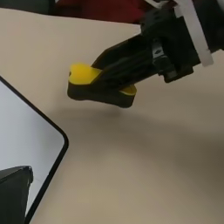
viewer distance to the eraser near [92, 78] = 12.6 inches
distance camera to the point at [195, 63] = 11.7 inches
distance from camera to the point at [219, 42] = 11.1 inches
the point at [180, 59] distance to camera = 11.6 inches
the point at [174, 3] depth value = 10.8 inches
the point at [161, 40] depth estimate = 11.5 inches
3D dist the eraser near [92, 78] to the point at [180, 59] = 3.2 inches
